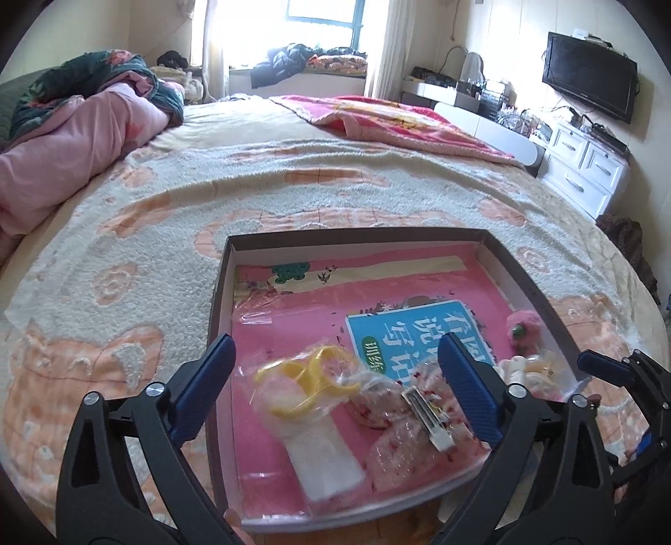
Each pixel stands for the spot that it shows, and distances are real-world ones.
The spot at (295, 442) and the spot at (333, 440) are 0.8 inches apart.
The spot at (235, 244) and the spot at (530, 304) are 12.3 inches apart.
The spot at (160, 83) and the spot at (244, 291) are 43.1 inches apart.
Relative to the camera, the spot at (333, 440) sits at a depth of 4.8 inches.
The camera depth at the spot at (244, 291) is 8.8 inches.
